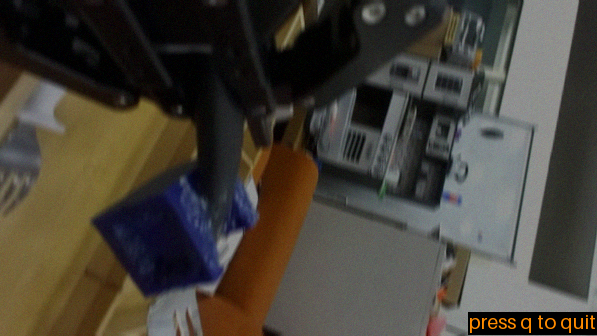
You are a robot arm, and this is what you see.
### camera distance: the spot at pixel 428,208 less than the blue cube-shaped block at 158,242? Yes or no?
No

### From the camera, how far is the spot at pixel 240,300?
1.03 metres

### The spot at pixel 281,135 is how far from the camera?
1.94 metres

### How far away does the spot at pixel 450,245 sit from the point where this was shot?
1.23 metres

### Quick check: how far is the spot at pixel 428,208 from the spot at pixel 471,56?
0.94 metres

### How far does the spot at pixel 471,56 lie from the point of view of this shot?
2.04 metres

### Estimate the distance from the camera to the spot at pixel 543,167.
2.11 metres

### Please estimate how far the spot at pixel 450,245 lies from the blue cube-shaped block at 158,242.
1.27 metres

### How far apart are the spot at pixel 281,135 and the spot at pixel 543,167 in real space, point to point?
1.62 metres

